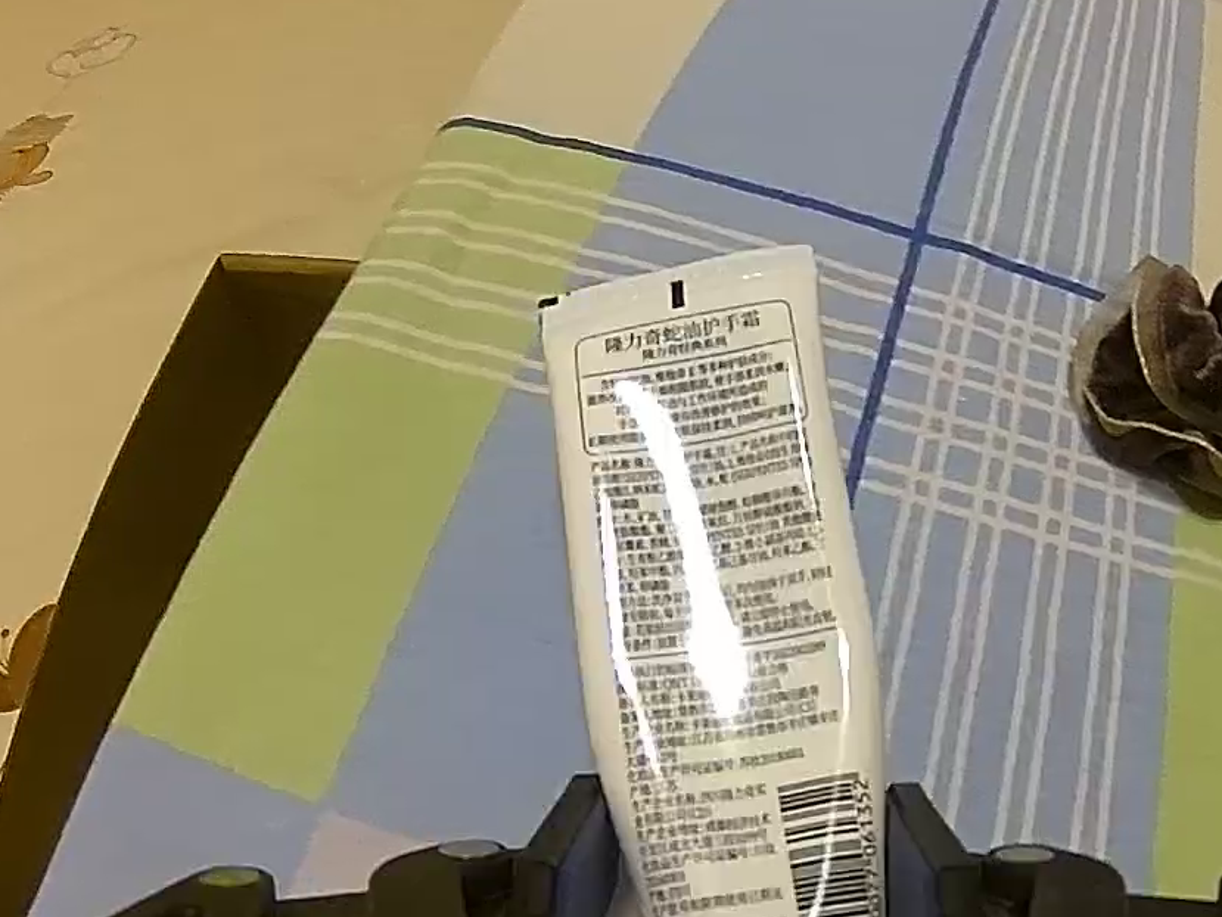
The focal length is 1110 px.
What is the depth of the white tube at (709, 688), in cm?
15.3
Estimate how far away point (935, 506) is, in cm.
22.8
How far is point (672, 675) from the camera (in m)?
0.150
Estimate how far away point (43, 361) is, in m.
0.544
